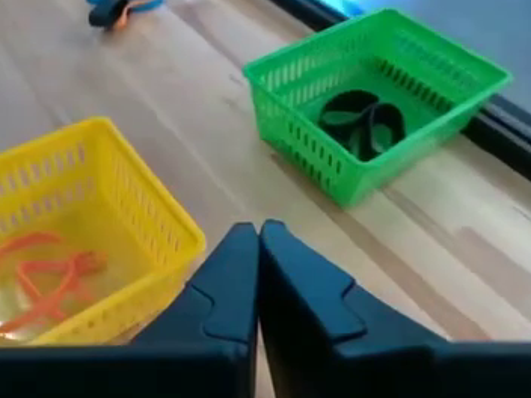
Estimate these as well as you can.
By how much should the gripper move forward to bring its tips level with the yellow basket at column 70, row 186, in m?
0.175 m
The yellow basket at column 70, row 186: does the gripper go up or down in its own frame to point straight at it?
down
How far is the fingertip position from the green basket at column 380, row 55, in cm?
33.3 cm
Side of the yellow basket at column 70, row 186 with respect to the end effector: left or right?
left
